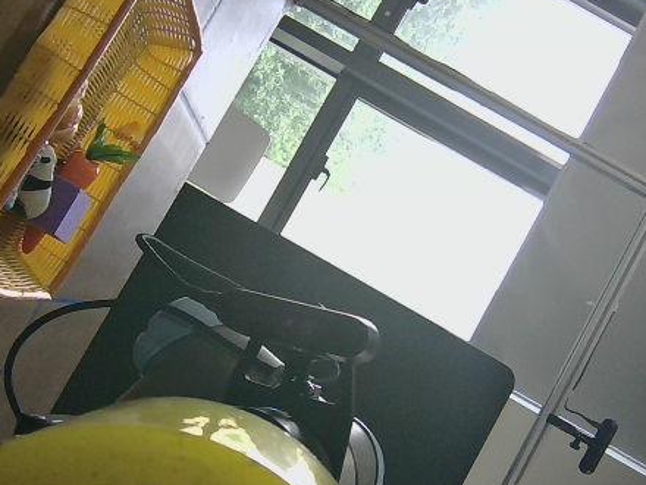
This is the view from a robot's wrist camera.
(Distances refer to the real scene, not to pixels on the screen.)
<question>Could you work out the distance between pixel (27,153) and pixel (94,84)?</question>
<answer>21.8cm</answer>
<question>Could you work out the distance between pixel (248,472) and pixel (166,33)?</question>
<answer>85.3cm</answer>
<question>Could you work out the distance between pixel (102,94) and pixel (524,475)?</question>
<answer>117.8cm</answer>
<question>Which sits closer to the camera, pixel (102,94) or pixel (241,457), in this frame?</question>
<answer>Pixel (241,457)</answer>
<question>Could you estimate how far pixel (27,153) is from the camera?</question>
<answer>62.3cm</answer>
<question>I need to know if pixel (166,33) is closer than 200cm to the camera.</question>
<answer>Yes</answer>
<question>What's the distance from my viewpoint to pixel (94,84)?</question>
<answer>81.3cm</answer>
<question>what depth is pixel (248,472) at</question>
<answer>11.3cm</answer>
